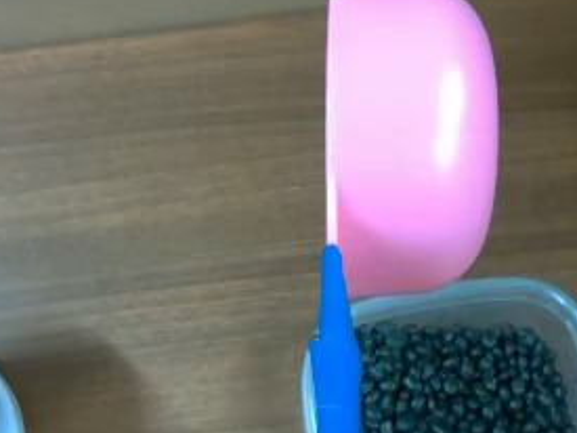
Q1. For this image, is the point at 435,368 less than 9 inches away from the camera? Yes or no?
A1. No

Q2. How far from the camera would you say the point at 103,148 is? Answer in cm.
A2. Approx. 52.8 centimeters

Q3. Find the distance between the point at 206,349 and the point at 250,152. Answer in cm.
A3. Approx. 15.4 centimeters

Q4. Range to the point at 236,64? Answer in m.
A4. Approx. 0.558 meters

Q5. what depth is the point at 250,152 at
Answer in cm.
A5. Approx. 51.5 centimeters

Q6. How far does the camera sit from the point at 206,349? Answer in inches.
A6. Approx. 17.5 inches

